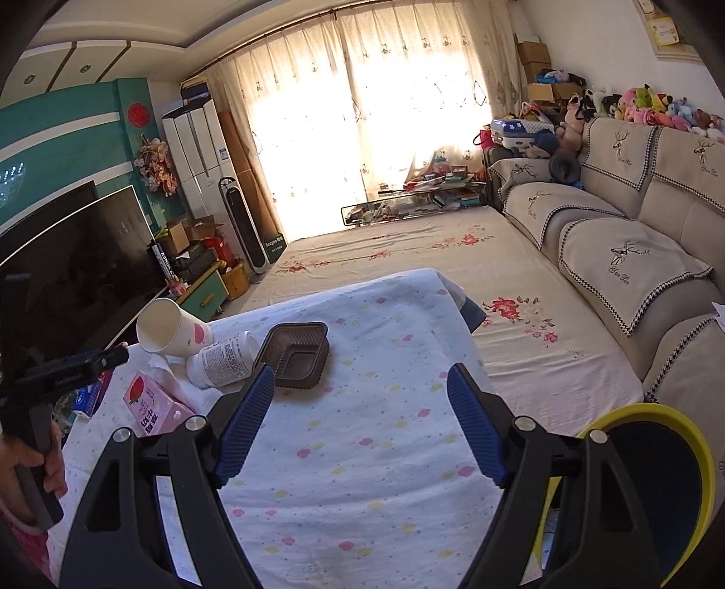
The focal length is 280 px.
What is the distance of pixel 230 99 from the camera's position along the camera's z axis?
2050 mm

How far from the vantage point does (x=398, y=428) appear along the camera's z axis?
0.194 m

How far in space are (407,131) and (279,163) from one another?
1270mm

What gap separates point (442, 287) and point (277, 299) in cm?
141.0

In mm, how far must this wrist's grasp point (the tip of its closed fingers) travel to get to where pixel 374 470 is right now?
94

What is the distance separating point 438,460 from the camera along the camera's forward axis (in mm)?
162

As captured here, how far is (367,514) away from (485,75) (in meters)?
2.932

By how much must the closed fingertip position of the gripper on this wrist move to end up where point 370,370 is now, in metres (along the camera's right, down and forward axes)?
(0.009, 0.032, 0.121)

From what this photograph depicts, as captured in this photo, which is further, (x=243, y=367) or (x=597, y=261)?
(x=597, y=261)

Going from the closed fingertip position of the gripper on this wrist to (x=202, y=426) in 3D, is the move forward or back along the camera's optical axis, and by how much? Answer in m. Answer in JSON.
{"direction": "back", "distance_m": 0.062}

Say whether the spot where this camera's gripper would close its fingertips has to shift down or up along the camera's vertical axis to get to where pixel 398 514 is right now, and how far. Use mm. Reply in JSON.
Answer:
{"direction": "down", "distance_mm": 102}

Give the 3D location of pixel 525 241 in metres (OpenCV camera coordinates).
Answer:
(0.986, -0.327, 1.433)

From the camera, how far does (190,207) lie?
2088mm

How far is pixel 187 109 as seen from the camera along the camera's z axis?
1699 millimetres

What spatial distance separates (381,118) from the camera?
2.167m

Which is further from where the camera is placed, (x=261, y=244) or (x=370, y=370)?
(x=261, y=244)

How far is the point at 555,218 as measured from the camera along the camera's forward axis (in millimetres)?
1066

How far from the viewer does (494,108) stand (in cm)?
192.5

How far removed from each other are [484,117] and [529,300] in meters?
2.002

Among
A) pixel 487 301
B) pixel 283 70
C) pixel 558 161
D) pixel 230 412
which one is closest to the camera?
pixel 230 412

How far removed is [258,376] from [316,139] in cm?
271.5

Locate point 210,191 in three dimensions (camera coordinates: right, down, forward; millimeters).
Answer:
(-1330, -933, 2092)

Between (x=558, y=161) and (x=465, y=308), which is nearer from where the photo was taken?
(x=465, y=308)

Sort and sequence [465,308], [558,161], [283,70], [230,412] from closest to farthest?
[230,412] → [465,308] → [558,161] → [283,70]

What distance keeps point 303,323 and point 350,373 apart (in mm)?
72

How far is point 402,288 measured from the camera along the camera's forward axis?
0.316m

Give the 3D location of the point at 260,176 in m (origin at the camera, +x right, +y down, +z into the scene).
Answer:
(-1.000, -1.210, 2.491)
